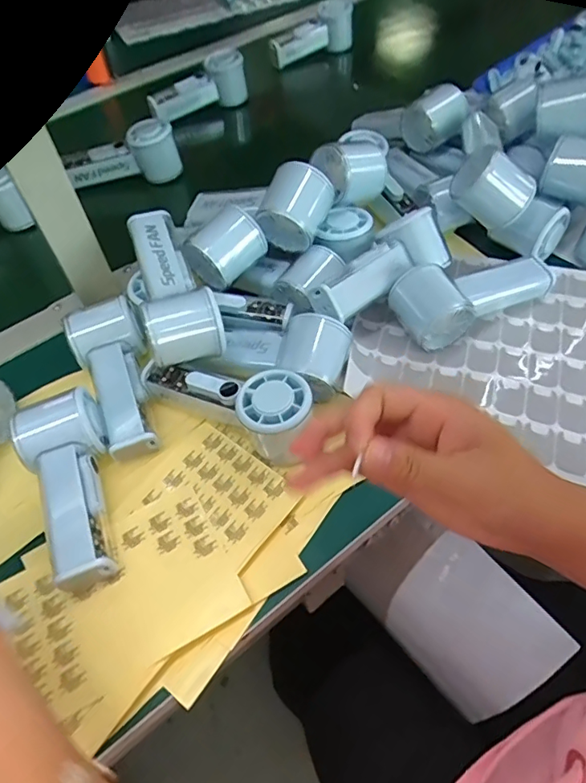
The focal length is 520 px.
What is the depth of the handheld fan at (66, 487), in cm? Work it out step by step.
Edges: (47, 399), (102, 582)
Physical size ~ 14.3 cm
Apparent size = sqrt((102 - 47)**2 + (582 - 399)**2) = 191 px
Distance = focal length * physical size / apparent size = 520 * 14.3 / 191 = 38.9 cm
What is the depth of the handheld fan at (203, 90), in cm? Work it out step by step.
Edges: (146, 99), (245, 75)
Physical size ~ 15.2 cm
Apparent size = sqrt((245 - 146)**2 + (99 - 75)**2) = 102 px
Distance = focal length * physical size / apparent size = 520 * 15.2 / 102 = 77.5 cm
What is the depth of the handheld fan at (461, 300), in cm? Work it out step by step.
Edges: (404, 329), (539, 260)
Physical size ~ 13.8 cm
Apparent size = sqrt((539 - 404)**2 + (329 - 260)**2) = 152 px
Distance = focal length * physical size / apparent size = 520 * 13.8 / 152 = 47.2 cm
